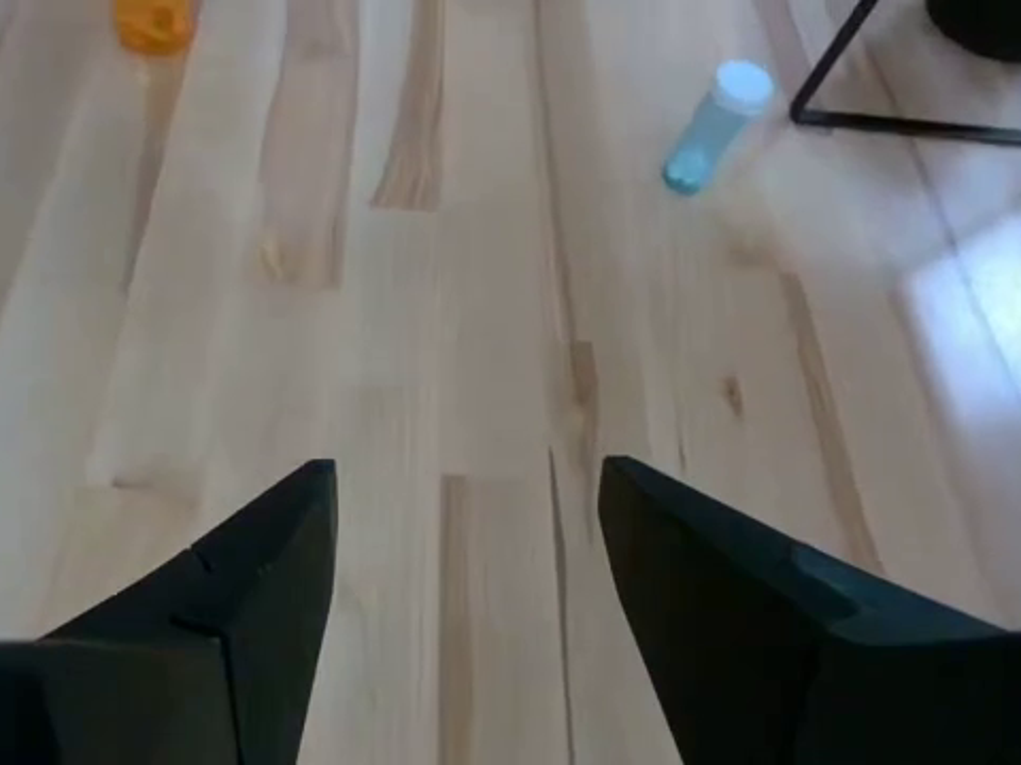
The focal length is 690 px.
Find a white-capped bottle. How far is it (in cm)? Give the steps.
Location: (737, 98)
Edge pixels: (682, 195), (755, 65)
Apparent size = √((755 − 682)² + (195 − 65)²) = 149 px
Real size ≈ 6.6 cm
Depth = focal length × real size ÷ apparent size = 690 × 6.6 ÷ 149 = 30.6 cm
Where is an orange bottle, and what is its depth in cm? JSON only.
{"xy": [164, 32], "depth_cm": 34.4}
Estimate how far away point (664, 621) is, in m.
0.09
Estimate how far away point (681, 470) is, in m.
0.28
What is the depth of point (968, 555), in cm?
27.8
